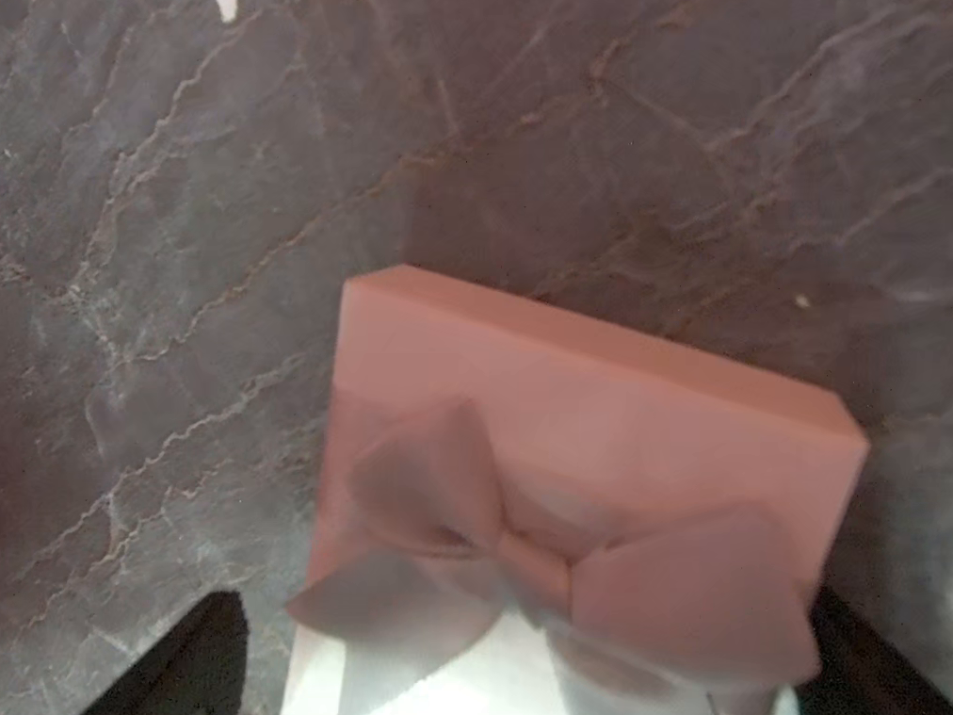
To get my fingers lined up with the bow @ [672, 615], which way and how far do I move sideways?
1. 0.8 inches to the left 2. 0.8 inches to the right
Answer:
2. 0.8 inches to the right
